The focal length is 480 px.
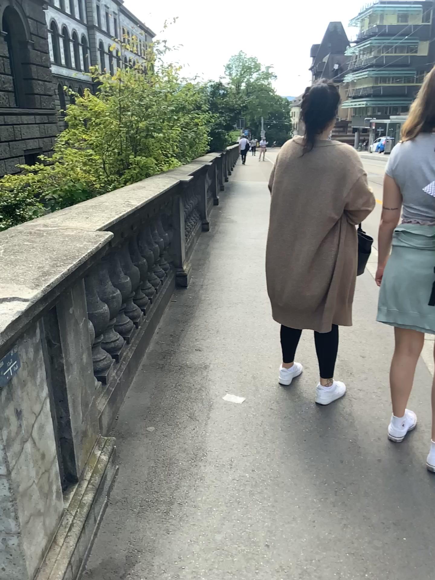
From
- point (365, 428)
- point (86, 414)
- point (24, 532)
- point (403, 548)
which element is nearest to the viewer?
point (24, 532)

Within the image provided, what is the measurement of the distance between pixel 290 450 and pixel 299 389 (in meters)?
0.57

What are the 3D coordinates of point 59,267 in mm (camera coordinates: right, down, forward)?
(-446, -46, 1362)

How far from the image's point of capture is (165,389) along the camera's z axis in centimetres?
281

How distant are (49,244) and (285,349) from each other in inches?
61.0

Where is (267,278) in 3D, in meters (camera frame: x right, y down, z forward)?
(0.27, -0.03, 2.59)

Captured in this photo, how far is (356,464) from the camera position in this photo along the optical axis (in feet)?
7.18

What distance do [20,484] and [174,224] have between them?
3712mm

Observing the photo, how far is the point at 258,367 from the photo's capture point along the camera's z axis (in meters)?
3.09

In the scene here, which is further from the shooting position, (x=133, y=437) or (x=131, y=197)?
(x=131, y=197)

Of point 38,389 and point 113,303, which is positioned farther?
point 113,303

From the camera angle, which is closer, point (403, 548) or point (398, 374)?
point (403, 548)

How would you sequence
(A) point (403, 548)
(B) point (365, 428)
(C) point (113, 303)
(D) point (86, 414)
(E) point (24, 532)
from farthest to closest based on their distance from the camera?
(C) point (113, 303) > (B) point (365, 428) > (D) point (86, 414) > (A) point (403, 548) > (E) point (24, 532)

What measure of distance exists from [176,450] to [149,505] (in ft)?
1.17

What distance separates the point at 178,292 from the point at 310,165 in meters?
2.49

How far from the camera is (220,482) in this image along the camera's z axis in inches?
81.3

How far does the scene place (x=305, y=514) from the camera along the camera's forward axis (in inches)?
74.8

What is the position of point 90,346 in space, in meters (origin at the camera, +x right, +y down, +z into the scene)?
(-0.64, 0.32, 2.45)

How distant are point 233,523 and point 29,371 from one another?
1011mm

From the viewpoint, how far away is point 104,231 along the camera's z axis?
1.89 m

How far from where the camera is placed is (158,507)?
1.92 metres

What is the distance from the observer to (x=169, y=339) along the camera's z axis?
138 inches

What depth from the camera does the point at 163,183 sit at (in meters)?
3.98
